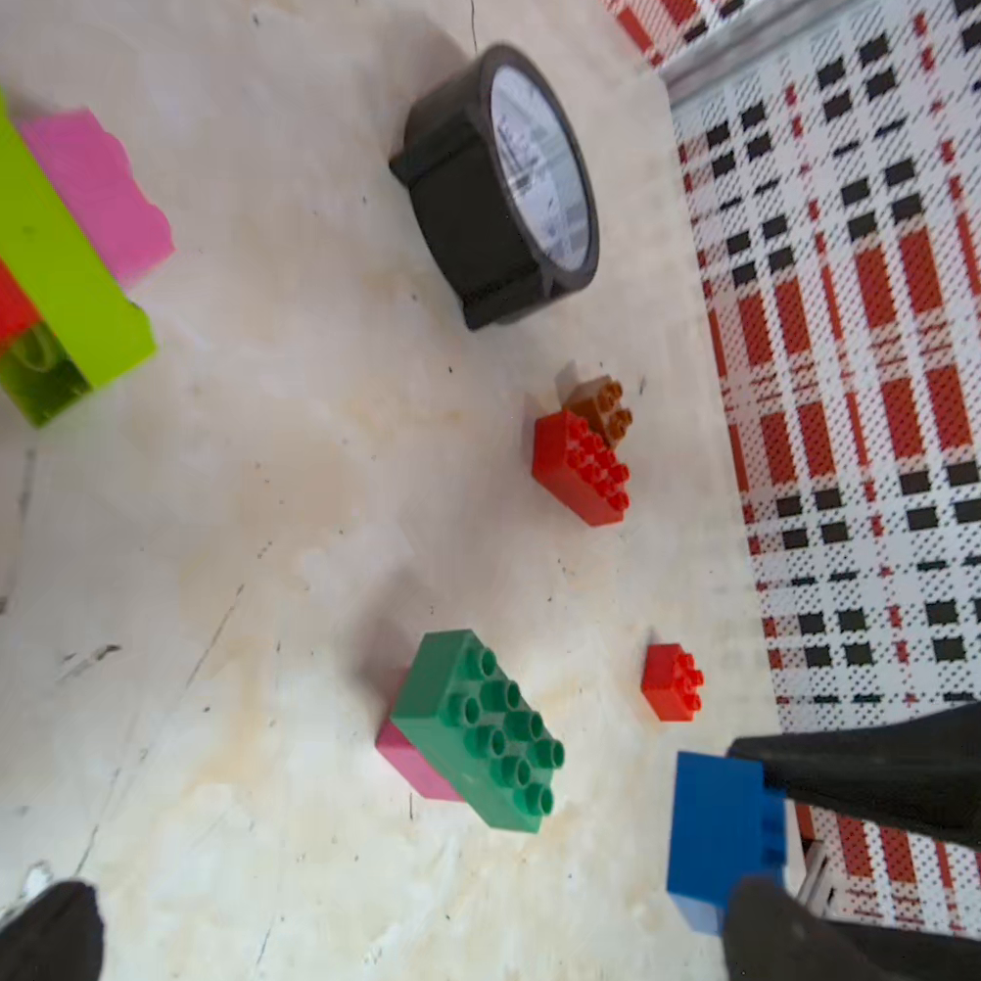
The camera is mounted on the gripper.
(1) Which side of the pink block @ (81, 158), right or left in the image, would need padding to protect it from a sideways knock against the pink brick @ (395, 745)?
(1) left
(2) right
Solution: (2) right
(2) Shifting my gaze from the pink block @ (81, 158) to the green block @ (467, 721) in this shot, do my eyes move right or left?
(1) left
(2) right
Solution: (2) right
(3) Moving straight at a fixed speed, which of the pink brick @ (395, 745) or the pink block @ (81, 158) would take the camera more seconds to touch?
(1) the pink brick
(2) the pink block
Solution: (1) the pink brick
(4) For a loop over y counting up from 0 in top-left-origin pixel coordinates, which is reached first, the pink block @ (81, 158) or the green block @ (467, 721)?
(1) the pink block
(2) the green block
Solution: (1) the pink block
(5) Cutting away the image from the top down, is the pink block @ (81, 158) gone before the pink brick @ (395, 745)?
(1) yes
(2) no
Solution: (1) yes
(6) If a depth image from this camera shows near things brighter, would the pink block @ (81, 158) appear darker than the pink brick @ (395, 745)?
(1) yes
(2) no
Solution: (2) no
